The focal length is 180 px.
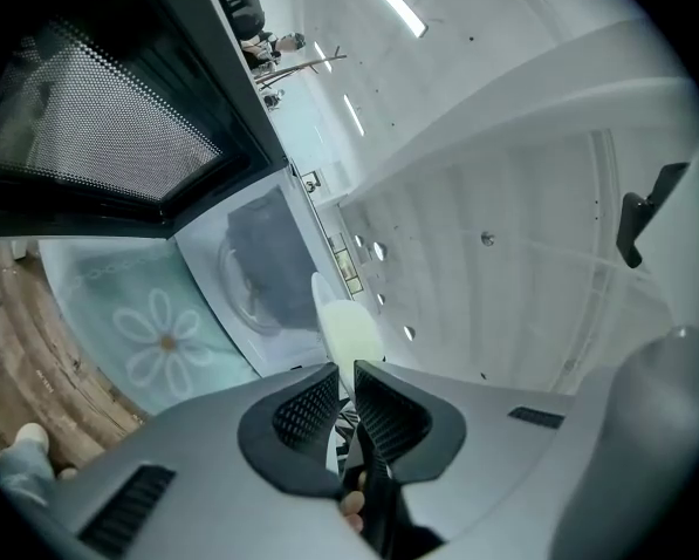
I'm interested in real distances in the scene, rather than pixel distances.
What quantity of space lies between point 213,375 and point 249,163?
0.31 m

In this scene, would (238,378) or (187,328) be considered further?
(238,378)

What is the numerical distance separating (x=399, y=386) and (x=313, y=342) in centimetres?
27.5

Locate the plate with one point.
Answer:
(345, 330)

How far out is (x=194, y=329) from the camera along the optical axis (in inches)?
8.72

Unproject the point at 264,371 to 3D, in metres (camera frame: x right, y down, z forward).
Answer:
(-0.170, 0.186, 0.311)

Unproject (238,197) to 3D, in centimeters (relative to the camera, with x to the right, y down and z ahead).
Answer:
(-16.6, -12.5, 22.4)

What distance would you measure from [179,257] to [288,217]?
0.21 m

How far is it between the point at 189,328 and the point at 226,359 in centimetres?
8.9

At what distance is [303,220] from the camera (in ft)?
0.81

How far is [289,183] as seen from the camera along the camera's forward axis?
0.23m

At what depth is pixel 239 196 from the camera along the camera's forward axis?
22.3 centimetres

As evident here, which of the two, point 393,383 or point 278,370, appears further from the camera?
point 278,370

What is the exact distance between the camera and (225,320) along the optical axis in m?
0.27

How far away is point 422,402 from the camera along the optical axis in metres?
0.06

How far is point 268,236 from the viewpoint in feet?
0.85

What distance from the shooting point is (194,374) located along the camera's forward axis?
187 mm

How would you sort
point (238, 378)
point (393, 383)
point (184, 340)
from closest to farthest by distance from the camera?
point (393, 383)
point (184, 340)
point (238, 378)
